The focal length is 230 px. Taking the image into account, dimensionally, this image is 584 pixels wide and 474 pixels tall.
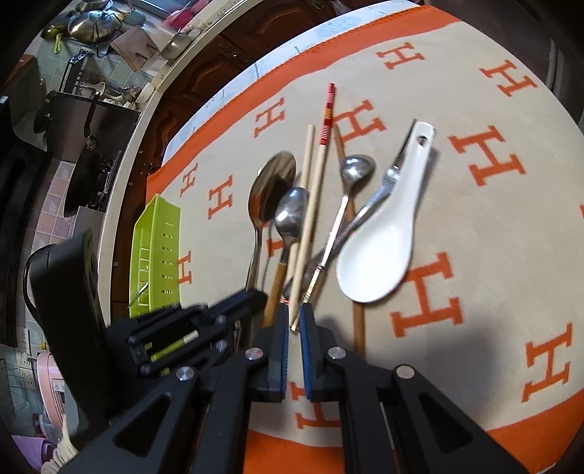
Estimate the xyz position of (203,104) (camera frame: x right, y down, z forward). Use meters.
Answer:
(-0.386, -0.634, 0.755)

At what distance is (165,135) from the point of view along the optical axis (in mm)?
645

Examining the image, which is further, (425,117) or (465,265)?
(425,117)

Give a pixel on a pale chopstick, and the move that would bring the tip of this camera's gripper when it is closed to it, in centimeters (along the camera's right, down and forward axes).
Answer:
[310,211], offset (1.2, -6.6, 3.7)

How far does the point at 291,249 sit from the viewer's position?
175 millimetres

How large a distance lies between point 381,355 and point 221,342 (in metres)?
0.099

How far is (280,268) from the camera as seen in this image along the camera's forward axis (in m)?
0.178

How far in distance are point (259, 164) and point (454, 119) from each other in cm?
19.4

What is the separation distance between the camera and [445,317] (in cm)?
10.5

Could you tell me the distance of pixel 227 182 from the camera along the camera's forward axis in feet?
0.832

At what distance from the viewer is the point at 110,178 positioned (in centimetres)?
56.8

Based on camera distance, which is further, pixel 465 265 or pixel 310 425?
pixel 310 425

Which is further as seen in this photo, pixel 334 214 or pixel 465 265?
pixel 334 214

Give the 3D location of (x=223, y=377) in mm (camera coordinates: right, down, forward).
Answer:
(-23, 43, 64)

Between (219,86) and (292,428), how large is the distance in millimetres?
1026

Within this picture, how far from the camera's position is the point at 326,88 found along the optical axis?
19.4cm

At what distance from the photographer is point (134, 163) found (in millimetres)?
514

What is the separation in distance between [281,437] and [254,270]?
6.15 inches
